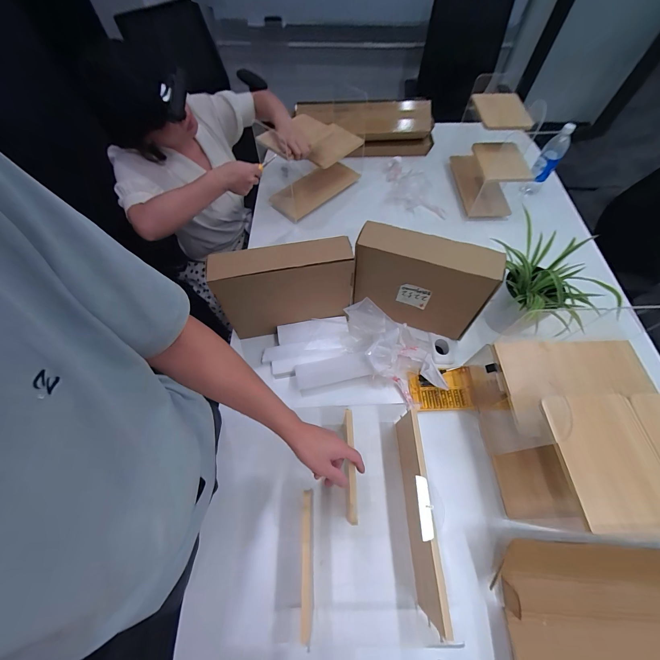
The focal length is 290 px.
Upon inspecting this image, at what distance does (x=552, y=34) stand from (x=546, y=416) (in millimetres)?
2295

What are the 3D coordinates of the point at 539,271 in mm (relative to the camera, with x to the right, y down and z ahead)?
(526, -148, 732)

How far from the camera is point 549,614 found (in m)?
0.54

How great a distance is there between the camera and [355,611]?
1.804ft

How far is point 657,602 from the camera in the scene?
0.54 m

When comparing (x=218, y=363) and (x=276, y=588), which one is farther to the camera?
(x=276, y=588)

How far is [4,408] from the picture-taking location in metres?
0.19

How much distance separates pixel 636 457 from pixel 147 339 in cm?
71.7

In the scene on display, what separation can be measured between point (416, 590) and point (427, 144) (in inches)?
54.66

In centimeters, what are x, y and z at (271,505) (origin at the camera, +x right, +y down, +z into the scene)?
(-13.0, 38.6, 64.0)

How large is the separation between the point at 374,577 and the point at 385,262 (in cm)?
65.4

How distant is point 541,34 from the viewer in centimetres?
165.5

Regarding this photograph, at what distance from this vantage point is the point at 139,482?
0.29 meters

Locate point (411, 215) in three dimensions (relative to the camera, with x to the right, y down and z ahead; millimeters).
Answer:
(296, -417, 1064)

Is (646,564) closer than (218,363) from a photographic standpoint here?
No

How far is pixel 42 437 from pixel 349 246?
57.4 cm

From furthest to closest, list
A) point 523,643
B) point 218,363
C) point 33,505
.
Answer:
point 523,643 > point 218,363 > point 33,505

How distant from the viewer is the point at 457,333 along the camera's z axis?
2.552 ft

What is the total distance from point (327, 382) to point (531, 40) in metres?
2.34

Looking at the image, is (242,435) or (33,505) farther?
(242,435)

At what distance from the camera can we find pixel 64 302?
222 millimetres

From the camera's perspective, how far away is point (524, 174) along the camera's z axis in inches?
38.20

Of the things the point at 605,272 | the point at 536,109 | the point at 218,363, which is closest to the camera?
the point at 218,363
